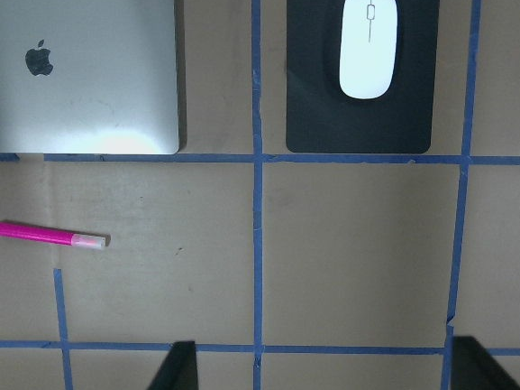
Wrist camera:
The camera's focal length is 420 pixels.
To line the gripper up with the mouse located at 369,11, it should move 7.0 centimetres to the right and 21.9 centimetres up.
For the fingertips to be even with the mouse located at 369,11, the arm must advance 30.3 centimetres.
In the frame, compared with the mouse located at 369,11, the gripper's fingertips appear lower.
